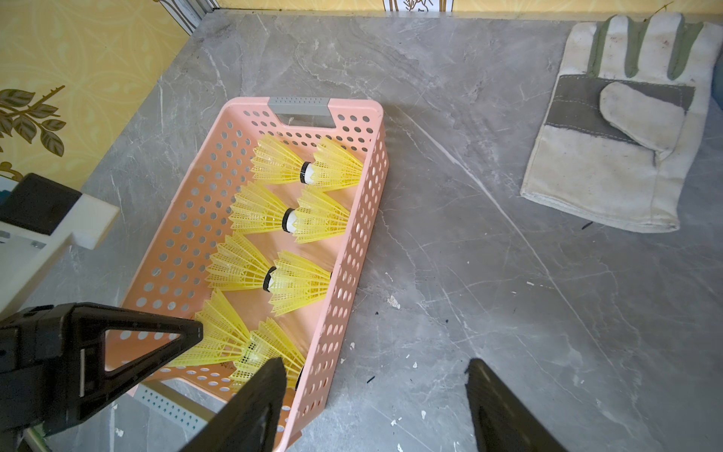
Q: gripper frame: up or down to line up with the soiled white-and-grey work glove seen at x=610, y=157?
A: For pointing at the soiled white-and-grey work glove seen at x=610, y=157, the required vertical shift in the end effector's frame is up.
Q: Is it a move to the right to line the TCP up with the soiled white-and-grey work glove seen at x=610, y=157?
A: Yes
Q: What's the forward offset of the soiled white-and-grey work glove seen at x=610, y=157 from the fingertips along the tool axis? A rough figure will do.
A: Moving straight along its axis, the tool tip reaches the level of the soiled white-and-grey work glove seen at x=610, y=157 after 21 cm.
